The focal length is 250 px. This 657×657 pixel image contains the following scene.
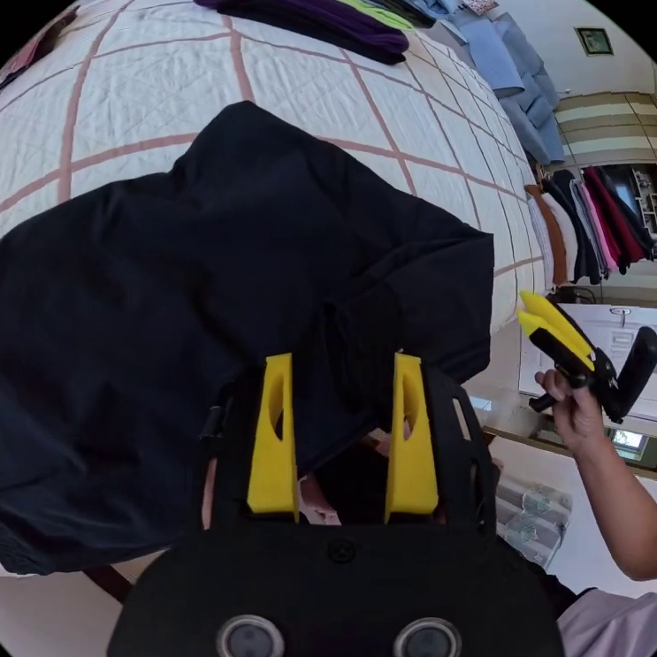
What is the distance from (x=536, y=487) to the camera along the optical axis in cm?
78.3

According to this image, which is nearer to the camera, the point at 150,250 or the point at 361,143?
the point at 150,250

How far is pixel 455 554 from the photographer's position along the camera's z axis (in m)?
0.037

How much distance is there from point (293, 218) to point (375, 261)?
9.6 cm

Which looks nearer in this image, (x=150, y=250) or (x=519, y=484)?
(x=150, y=250)

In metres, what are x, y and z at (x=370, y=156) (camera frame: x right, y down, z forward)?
(0.047, -0.203, 0.251)

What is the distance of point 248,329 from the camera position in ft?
0.539

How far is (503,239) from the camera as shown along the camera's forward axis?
1.438ft

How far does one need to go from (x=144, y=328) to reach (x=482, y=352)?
16.03 inches

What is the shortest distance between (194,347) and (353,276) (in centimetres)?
14.4

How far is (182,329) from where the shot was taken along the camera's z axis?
136 millimetres

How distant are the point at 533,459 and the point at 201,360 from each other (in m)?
1.700

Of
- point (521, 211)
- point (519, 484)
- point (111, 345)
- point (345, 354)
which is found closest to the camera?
point (111, 345)

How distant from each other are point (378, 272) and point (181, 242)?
17.1 centimetres

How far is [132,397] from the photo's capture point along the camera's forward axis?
0.119m

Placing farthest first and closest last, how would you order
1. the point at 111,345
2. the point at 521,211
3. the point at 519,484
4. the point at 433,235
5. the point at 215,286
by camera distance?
1. the point at 519,484
2. the point at 521,211
3. the point at 433,235
4. the point at 215,286
5. the point at 111,345

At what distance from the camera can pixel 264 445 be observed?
0.072 m

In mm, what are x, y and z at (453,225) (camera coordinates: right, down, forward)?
(161, -138, 287)

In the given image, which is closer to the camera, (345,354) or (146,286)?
(146,286)

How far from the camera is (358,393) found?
0.207 metres

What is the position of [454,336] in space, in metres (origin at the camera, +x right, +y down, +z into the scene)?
(0.164, 0.007, 0.297)

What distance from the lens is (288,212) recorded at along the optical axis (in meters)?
0.173

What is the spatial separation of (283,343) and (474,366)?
0.293 metres
